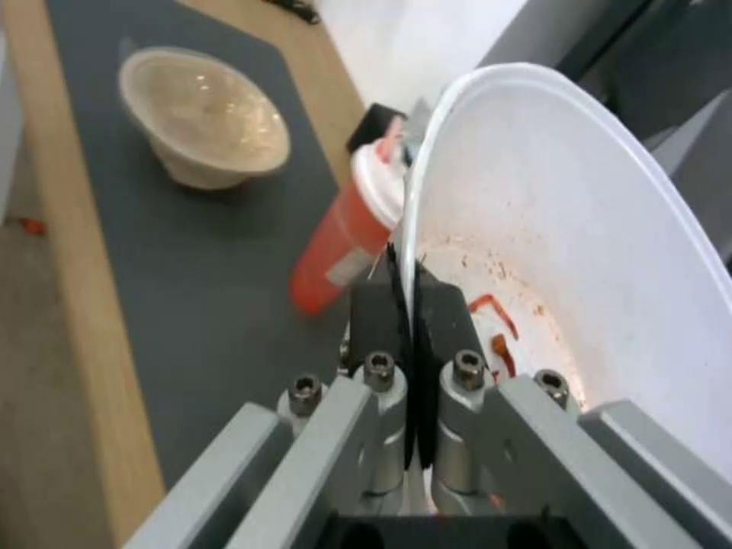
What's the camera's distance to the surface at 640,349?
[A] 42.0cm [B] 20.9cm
B
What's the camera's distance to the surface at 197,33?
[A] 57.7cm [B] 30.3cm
A
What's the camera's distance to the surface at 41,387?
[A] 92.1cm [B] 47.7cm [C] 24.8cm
A
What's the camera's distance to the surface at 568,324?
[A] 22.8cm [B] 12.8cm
A
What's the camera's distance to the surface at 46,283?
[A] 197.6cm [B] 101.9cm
B
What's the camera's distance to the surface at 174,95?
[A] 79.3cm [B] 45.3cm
B
